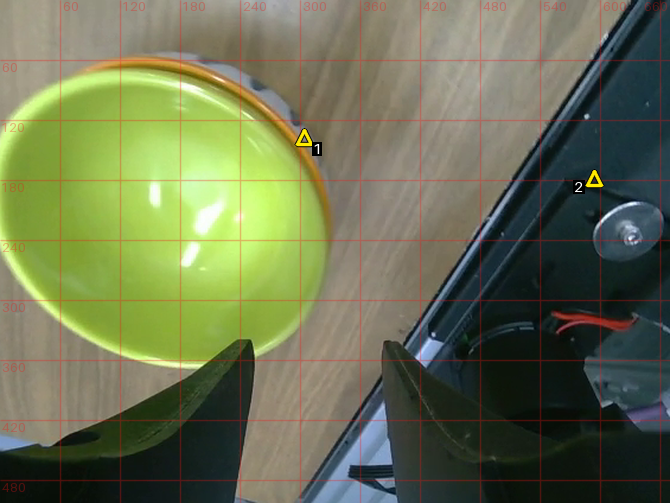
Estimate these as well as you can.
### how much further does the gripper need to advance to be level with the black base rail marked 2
Still 3.4 in.

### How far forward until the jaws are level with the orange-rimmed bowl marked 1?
2.3 in in the pointing direction.

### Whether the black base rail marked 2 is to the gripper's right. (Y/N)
Y

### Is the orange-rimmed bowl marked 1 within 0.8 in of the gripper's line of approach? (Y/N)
N

